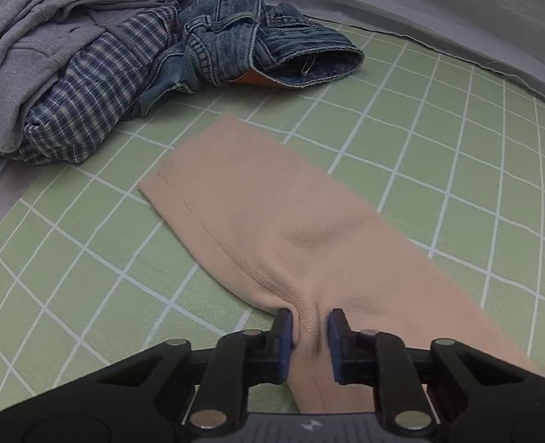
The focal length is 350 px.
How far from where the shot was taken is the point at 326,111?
0.846 feet

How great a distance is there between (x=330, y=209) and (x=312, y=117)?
91mm

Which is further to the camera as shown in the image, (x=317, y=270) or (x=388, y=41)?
(x=388, y=41)

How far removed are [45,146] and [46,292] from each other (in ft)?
0.35

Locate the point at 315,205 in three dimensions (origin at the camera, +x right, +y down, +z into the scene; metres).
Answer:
(0.025, -0.010, 0.202)

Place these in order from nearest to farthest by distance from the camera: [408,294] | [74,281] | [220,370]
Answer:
[220,370], [408,294], [74,281]

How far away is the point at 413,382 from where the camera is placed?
0.07 metres

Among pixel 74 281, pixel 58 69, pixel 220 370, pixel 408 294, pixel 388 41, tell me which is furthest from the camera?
pixel 388 41

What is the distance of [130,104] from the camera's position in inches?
10.15

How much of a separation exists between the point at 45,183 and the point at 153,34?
151 millimetres

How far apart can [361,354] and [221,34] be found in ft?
0.83

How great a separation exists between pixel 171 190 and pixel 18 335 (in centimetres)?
14.3

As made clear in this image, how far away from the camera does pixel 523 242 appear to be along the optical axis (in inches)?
7.27

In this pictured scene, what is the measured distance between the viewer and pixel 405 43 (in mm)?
328

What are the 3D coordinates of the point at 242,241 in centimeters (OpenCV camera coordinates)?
(-1.7, 1.1, 19.3)

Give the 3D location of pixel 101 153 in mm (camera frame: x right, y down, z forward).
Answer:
(-137, -54, 250)

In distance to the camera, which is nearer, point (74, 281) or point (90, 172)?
point (74, 281)

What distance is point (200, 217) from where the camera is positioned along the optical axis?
0.21 meters

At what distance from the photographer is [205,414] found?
0.06 meters

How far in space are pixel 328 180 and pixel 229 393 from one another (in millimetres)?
166

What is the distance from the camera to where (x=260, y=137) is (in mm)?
244

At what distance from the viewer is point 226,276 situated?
18.3 cm

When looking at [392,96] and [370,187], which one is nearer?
[370,187]
